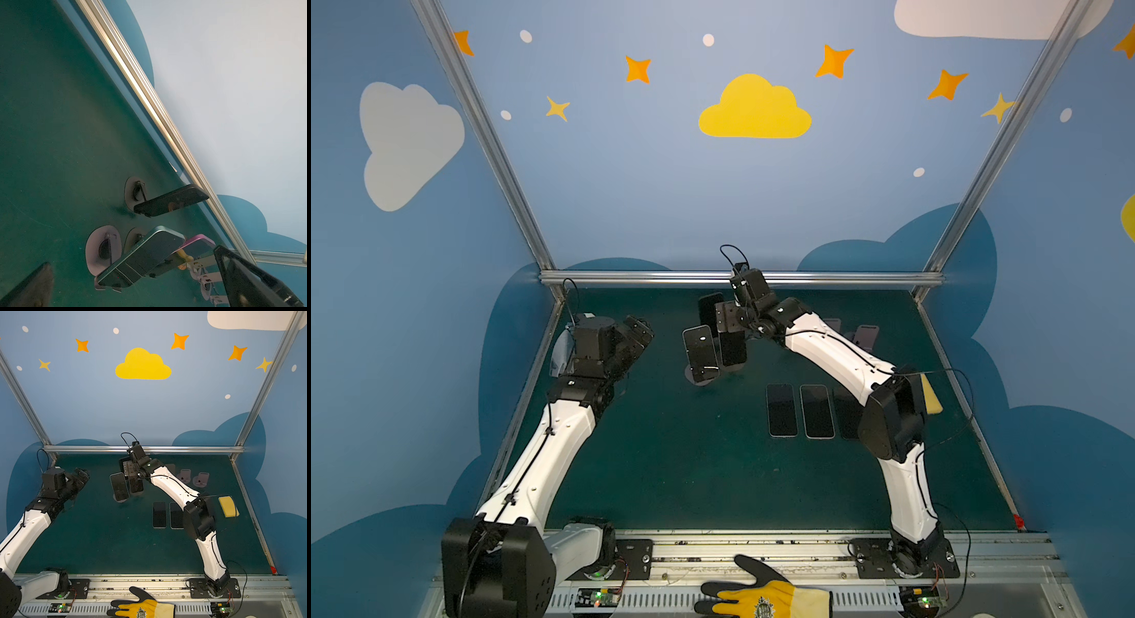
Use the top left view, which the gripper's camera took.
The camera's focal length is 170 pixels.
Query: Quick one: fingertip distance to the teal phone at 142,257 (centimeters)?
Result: about 17.7cm
